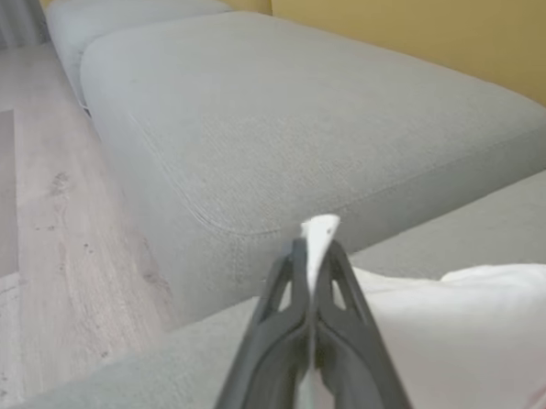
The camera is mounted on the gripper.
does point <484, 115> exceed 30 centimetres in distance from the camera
yes
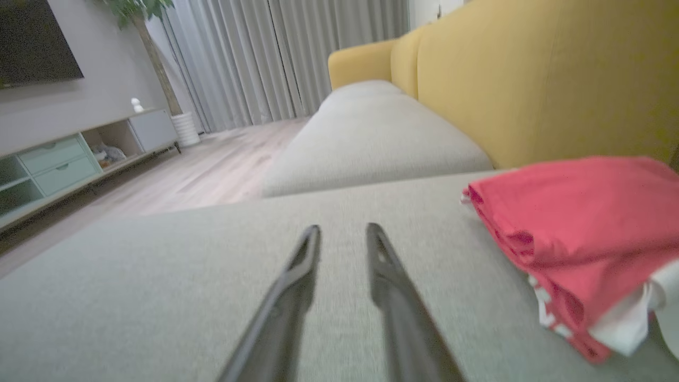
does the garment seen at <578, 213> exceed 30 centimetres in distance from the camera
no
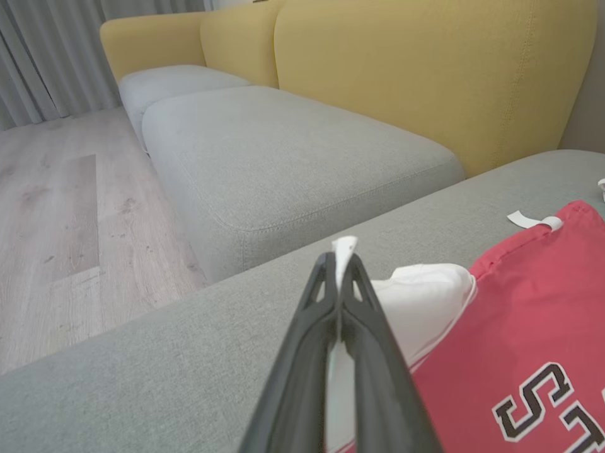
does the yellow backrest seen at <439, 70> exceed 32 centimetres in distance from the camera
yes
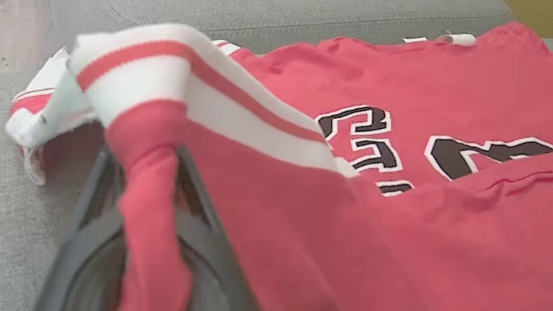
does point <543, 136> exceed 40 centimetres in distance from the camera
no
